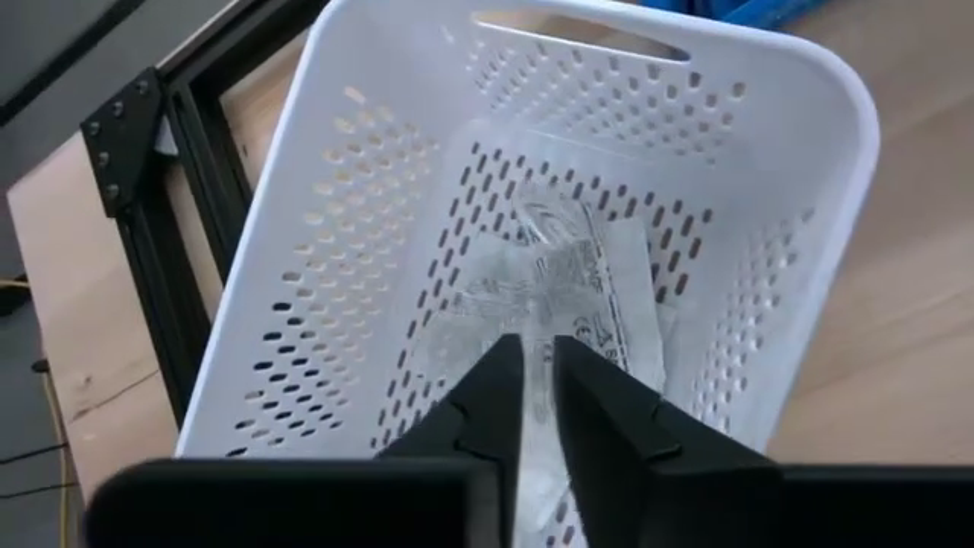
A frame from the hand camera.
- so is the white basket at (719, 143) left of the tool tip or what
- No.
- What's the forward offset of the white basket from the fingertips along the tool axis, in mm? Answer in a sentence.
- Depth-wise, along the approach, the white basket lies in front of the fingers by 63 mm.
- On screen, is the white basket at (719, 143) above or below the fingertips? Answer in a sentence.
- The white basket at (719, 143) appears above the fingertips in the camera image.
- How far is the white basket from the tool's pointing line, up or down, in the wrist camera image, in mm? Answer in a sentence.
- In the gripper's frame, the white basket sits relative to its pointing line, up or down, at 42 mm up.
